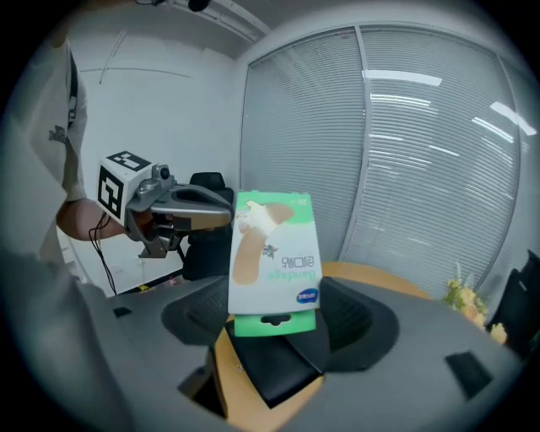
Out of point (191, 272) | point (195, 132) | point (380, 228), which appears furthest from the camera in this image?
point (195, 132)

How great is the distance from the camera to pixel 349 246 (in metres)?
0.73

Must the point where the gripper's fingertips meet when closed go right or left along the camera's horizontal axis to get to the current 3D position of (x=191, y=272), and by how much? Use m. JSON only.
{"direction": "left", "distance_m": 0.559}

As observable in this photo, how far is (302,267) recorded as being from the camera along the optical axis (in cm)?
9.6

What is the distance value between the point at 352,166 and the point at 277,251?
2.498 ft

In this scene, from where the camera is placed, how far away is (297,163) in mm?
840

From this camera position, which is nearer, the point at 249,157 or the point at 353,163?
the point at 353,163

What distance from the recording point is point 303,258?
9.8 cm

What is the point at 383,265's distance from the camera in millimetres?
600

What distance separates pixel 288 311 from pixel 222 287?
53 mm

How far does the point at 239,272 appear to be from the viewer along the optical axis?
0.302 ft

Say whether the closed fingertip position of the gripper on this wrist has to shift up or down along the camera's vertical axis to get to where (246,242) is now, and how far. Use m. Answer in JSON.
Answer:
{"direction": "up", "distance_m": 0.031}

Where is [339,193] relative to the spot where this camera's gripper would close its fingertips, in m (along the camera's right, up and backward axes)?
(0.421, 0.184, -0.610)

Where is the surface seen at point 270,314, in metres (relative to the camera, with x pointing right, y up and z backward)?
(-0.001, -0.077, -0.084)

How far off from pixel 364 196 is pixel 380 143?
29.8cm

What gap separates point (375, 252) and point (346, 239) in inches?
8.00

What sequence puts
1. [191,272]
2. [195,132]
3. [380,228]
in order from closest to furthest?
[380,228], [191,272], [195,132]

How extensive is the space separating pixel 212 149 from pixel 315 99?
102.1 cm

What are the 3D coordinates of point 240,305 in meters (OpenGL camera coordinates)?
(-0.023, -0.067, -0.082)

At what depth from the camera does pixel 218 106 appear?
1023mm

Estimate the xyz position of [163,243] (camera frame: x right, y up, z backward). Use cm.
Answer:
(-15.6, -4.1, -14.9)

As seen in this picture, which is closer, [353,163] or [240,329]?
[240,329]

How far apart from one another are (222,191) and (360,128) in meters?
1.20

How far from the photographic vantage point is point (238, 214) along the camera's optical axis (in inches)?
4.15

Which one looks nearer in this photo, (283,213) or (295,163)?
(283,213)

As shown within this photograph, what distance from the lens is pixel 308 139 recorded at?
0.75m

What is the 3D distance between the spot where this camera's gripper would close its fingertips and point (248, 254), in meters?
0.03
